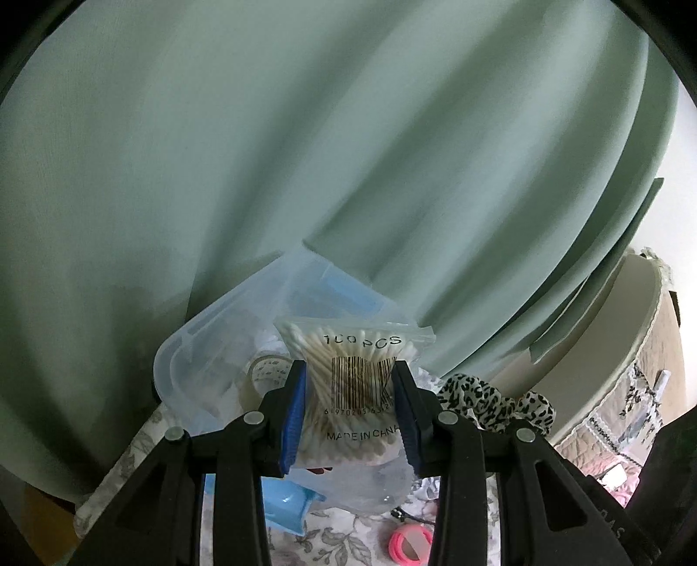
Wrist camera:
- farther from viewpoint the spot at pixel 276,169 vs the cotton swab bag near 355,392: spot at pixel 276,169
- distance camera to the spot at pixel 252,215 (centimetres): 36.3
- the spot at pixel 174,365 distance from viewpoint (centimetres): 14.4
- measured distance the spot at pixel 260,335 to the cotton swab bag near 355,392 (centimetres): 32.8
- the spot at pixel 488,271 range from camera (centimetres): 41.9
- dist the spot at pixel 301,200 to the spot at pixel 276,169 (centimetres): 6.1
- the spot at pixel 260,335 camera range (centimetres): 40.3
